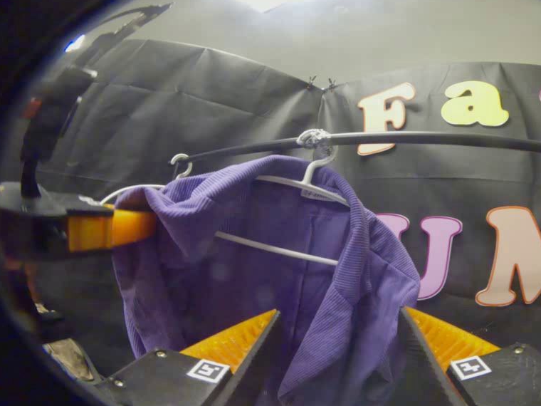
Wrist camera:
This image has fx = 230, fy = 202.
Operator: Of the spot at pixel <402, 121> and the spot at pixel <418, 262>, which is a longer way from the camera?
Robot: the spot at pixel <402, 121>
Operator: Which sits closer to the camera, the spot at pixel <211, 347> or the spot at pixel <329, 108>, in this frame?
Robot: the spot at pixel <211, 347>
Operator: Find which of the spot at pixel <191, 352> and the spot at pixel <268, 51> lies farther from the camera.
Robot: the spot at pixel <268, 51>
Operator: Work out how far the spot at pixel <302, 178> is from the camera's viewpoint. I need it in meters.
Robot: approx. 0.285 m
